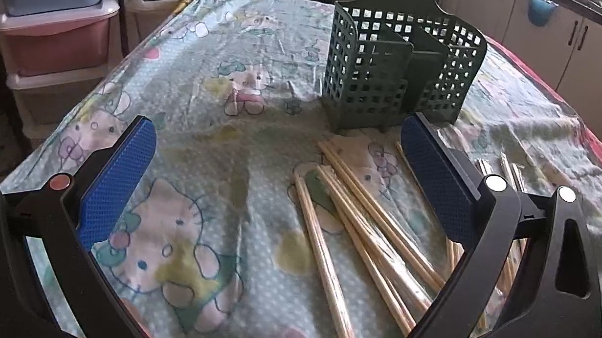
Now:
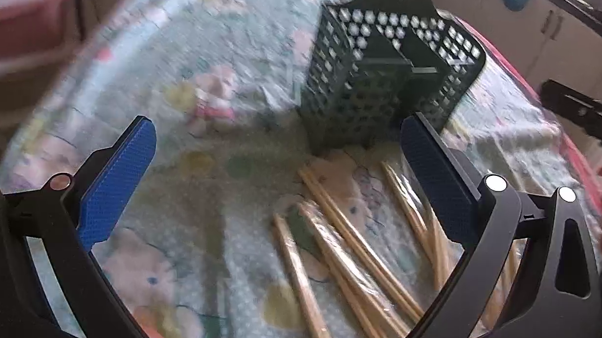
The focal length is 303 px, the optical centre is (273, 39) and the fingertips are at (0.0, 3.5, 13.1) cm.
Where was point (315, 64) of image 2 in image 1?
[333, 58]
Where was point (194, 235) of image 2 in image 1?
[221, 187]
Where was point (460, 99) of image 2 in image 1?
[470, 89]
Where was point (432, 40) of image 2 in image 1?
[439, 36]
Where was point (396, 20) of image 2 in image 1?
[404, 18]
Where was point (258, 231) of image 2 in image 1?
[279, 188]
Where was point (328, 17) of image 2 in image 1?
[339, 13]
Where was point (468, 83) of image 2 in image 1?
[474, 71]
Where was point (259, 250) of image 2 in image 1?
[279, 202]
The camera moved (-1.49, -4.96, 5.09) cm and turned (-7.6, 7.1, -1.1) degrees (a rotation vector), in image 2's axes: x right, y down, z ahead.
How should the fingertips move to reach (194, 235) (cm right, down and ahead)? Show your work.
Same point in image 1: (221, 187)
Lens distortion: too large to triangulate
Depth by eye ≈ 17.5 cm
Right of the camera ≈ -5.5 cm
Down from the camera ≈ 13.8 cm
From the fingertips = (right, down, depth) - fingertips = (-5.5, 13.8, 17.5) - (0.0, 3.5, 13.1) = (-5.5, 10.3, 4.4) cm
Between the fingers? no
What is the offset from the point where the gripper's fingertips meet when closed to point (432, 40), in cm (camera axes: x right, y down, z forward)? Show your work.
Same point in image 1: (439, 36)
Lens distortion: noticeable, but triangulation still works here
Without the rotation = (439, 36) rotated by (7.6, -7.1, 1.1) degrees = (395, 0)
Disparity in y = 0 - 40 = -40 px
Pixels from centre = 0 - 39 = -39 px
Depth = (focal length · move down - pixels from centre · move ahead) / disparity = (303 · (-4.96) - (-39) · 5.09) / (-40) = (-1502.88 - (-198.51)) / (-40) = -1304.37 / (-40) = 32.6 cm
Right of the camera ≈ 19.1 cm
Down from the camera ≈ 0.1 cm
From the fingertips = (right, down, depth) - fingertips = (19.1, 0.1, 32.6) - (0.0, 3.5, 13.1) = (19.1, -3.4, 19.5) cm
Between the fingers? no
